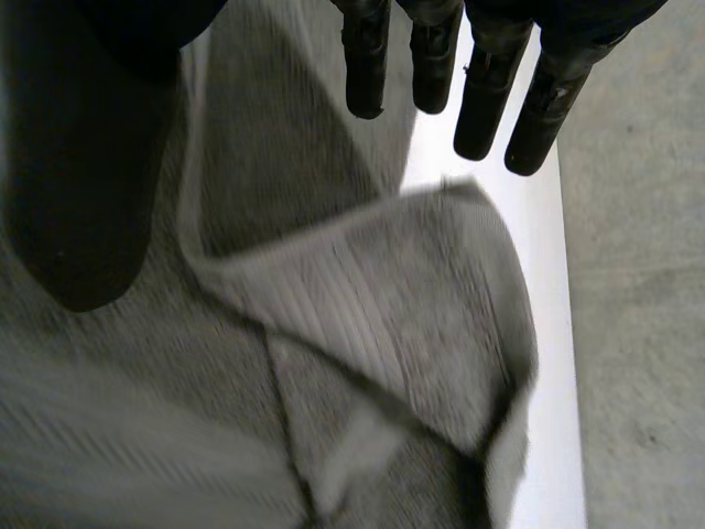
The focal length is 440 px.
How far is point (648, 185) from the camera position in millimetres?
588

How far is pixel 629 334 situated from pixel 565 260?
0.13m

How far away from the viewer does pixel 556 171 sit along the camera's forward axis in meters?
0.67

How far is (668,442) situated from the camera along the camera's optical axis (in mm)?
492

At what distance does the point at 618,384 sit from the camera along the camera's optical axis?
54.0 cm

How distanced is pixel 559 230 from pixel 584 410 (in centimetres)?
24.6

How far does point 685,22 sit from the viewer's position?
622 mm

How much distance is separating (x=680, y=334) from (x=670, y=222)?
0.15m

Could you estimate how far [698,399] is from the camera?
0.49 m

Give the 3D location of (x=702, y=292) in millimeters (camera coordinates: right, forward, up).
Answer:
(423, 514, -38)

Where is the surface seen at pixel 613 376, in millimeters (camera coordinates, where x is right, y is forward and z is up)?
(336, 547, -147)

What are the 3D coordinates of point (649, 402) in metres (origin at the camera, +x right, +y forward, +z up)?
(0.360, 0.514, -0.170)

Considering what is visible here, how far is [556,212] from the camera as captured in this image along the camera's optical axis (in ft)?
2.07

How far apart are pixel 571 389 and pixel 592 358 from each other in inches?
2.05

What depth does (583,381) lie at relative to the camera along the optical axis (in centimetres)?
56.5

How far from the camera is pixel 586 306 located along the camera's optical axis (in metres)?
0.59

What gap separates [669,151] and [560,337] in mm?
297

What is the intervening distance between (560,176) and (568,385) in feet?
1.04
